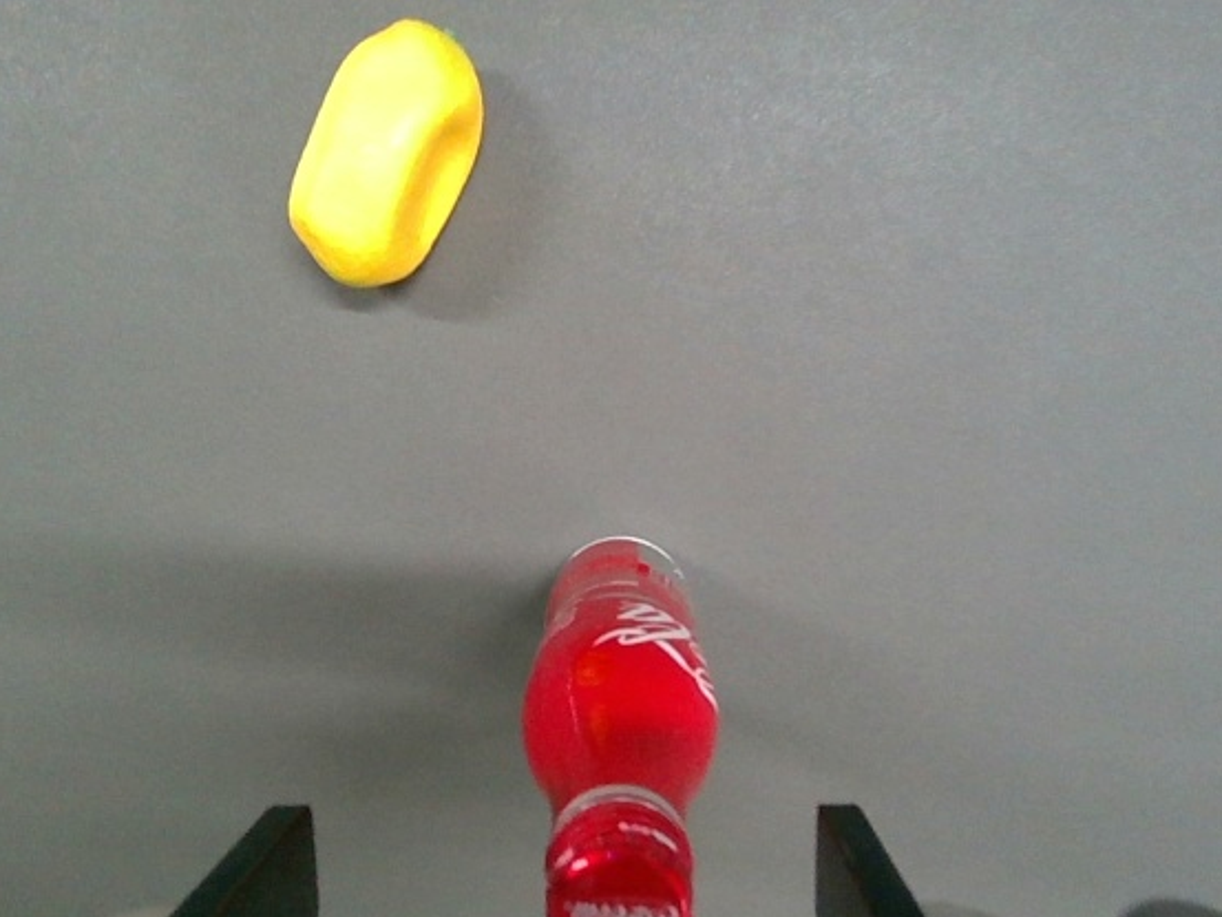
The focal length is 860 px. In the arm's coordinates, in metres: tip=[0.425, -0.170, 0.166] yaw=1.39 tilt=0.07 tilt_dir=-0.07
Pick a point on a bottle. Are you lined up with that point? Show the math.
Bottle: pixel (619, 714)
Spot straight below the gripper: (564, 739)
Offset right in the picture ≈ 0.012 m
Offset up in the picture ≈ 0.002 m
Picture right, in the arm's axes = (cos(yaw), sin(yaw)) = (cos(1.39), sin(1.39)) = (0.180, 0.984)
Picture up, in the arm's axes = (-sin(yaw), cos(yaw)) = (-0.984, 0.180)
Move = offset right · picture right + offset up · picture up = 0.012 · (0.180, 0.984) + 0.002 · (-0.984, 0.180) = (0.000, 0.012) m
Goal = tip + move = (0.425, -0.170) + (0.000, 0.012) = (0.425, -0.158) m
Distance to move = √(0.000² + 0.012²) = 0.012 m
Lined up (within 0.02 m)? 0.012 < 0.02, so yes
